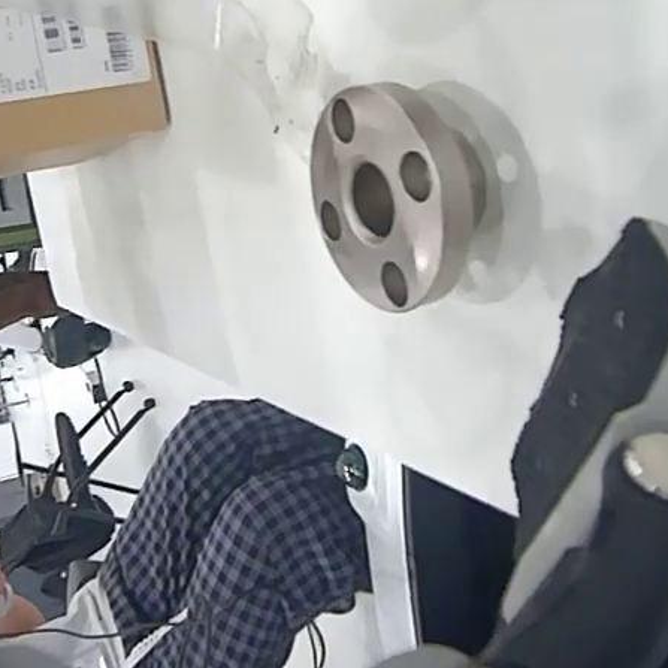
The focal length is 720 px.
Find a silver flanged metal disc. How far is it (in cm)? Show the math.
Location: (395, 181)
Edges: (398, 85), (398, 311)
Apparent size = 311 - 85 = 226 px
Physical size ≈ 5.3 cm
Depth = focal length * physical size / apparent size = 720 * 5.3 / 226 = 16.9 cm
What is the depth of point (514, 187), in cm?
15.8
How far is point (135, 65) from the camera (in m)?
0.36
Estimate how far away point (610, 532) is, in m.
0.07
